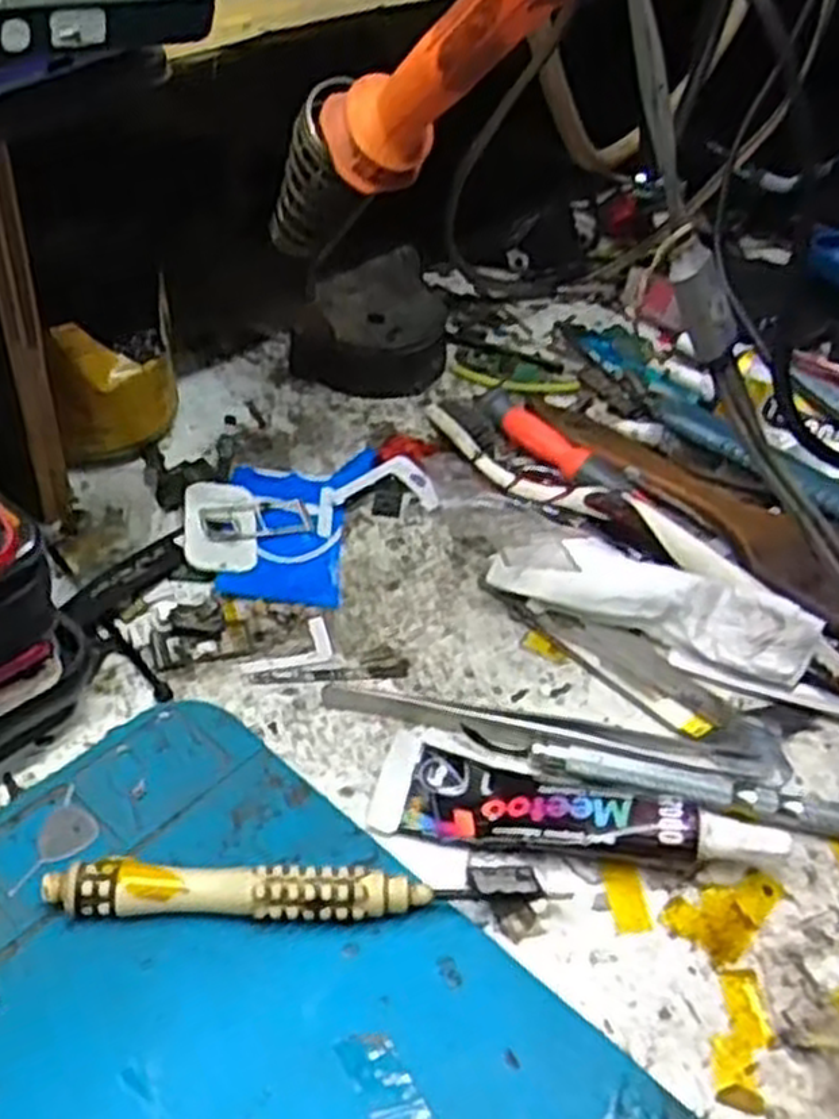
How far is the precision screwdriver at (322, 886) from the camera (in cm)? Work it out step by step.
Edge pixels: (40, 888), (543, 895)
Real span across the line of sight ~ 12.6 cm
Span in pixels = sqrt((543 - 40)**2 + (895 - 888)**2) = 503 px
Focal length ~ 1040 px
Depth = focal length * real span / span in pixels = 1040 * 12.6 / 503 = 26.1 cm
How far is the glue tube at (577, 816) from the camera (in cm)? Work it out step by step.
Edge pixels: (384, 760), (782, 859)
Real span across the line of sight ~ 11.3 cm
Span in pixels = sqrt((782 - 384)**2 + (859 - 760)**2) = 410 px
Depth = focal length * real span / span in pixels = 1040 * 11.3 / 410 = 28.7 cm
